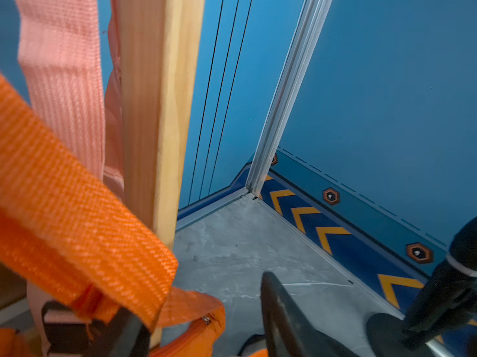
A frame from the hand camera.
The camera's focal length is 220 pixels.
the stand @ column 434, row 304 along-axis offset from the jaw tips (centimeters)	14.0
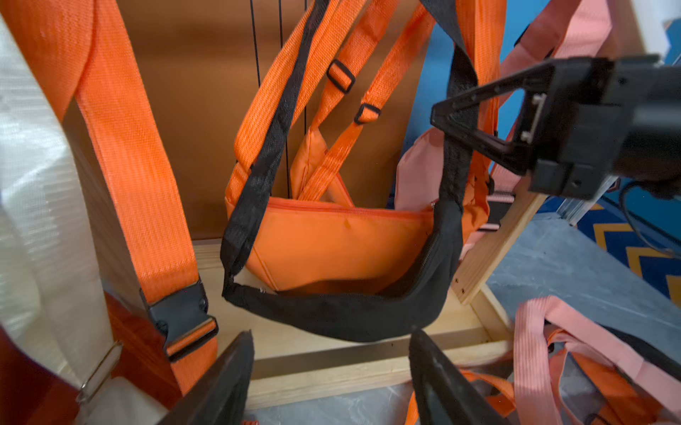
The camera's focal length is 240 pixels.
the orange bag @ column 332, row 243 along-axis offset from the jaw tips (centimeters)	17.9
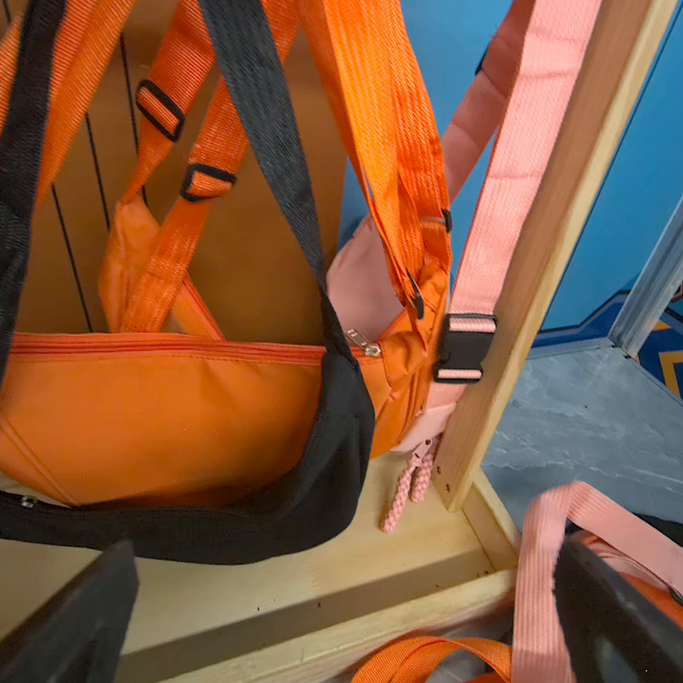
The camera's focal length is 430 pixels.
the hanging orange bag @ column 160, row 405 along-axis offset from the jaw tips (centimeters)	18.9
